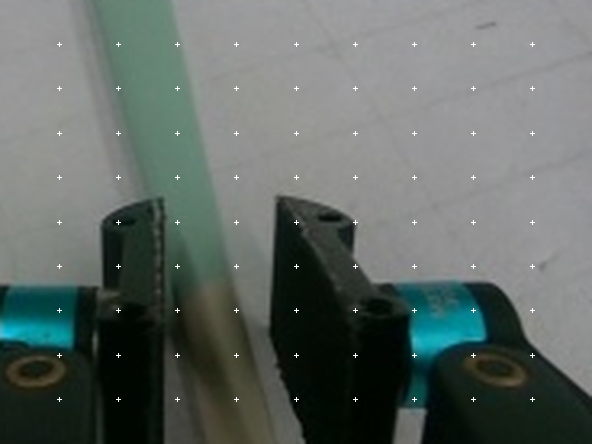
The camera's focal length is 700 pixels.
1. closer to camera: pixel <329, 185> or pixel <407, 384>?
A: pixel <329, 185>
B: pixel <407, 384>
B
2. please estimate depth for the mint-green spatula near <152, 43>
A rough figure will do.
5 in.
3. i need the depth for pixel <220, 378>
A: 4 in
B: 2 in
A
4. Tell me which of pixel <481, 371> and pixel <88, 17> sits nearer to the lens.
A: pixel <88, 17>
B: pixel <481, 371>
B
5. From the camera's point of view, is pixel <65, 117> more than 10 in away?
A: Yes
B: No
B
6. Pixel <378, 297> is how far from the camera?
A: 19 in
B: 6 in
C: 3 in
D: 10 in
C
